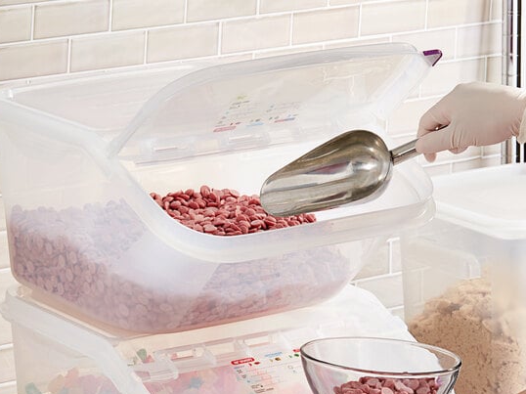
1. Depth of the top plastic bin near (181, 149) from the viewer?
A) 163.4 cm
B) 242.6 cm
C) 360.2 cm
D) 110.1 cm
A)
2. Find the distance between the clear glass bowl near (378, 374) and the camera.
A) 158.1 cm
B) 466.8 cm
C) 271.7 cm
A)
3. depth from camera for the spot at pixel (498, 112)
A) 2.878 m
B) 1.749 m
B)
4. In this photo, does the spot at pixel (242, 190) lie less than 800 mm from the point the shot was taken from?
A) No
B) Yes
A)
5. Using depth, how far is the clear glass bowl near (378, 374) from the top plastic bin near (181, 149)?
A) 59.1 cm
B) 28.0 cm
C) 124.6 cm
B)
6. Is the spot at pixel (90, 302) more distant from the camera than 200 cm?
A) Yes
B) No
B)
